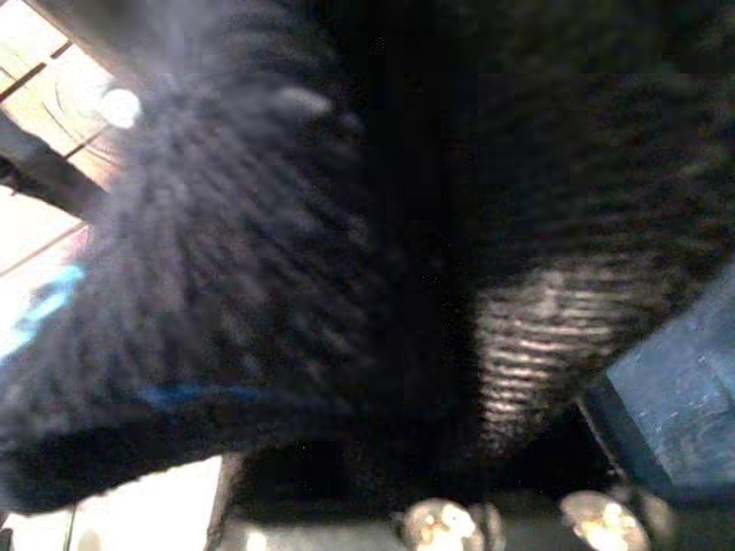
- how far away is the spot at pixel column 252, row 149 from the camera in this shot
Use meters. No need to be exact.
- 0.06 meters
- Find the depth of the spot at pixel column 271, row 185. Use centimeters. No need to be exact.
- 6 centimeters
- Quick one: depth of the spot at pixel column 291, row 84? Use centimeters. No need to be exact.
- 6 centimeters
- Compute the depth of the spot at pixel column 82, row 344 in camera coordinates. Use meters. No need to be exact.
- 0.06 meters
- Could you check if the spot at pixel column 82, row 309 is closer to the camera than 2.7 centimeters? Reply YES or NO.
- NO
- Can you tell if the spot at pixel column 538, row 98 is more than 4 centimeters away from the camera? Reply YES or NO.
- YES
